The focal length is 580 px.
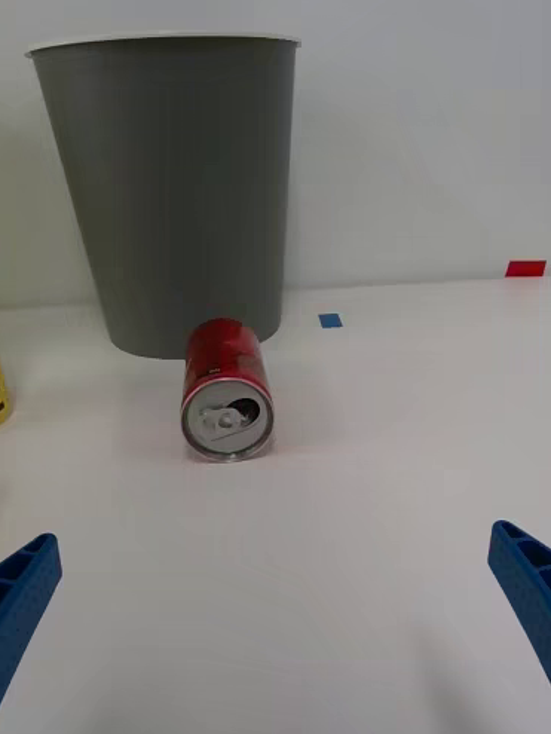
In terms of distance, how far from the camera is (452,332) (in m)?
0.511

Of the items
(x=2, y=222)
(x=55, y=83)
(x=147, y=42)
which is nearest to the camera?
(x=147, y=42)

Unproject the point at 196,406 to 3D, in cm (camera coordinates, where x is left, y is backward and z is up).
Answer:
(4.3, -31.9, -2.2)

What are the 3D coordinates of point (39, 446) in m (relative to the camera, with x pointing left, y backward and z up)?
(0.146, -0.357, -0.049)

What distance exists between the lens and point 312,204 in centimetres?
60.8

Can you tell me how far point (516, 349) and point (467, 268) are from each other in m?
0.209

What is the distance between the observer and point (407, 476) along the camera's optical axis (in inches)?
12.42

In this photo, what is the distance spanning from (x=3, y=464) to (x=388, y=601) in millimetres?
234

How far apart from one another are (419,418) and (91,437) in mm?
208

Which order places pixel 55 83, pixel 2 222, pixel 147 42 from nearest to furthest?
1. pixel 147 42
2. pixel 55 83
3. pixel 2 222

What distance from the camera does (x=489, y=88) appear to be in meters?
0.573

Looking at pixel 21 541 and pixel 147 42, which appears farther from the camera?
pixel 147 42

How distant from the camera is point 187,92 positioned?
382 millimetres

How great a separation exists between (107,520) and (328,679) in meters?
0.138

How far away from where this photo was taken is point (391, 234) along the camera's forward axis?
0.630 m

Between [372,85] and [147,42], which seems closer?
[147,42]

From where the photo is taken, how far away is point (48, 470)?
33.2 centimetres

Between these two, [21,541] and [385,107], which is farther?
[385,107]

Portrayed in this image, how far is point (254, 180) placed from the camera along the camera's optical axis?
43.7 centimetres

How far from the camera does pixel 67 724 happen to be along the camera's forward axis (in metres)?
0.191

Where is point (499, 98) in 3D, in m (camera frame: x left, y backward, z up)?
(-0.223, -0.578, 0.267)

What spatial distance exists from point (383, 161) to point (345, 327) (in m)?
0.192

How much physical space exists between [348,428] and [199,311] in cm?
16.3
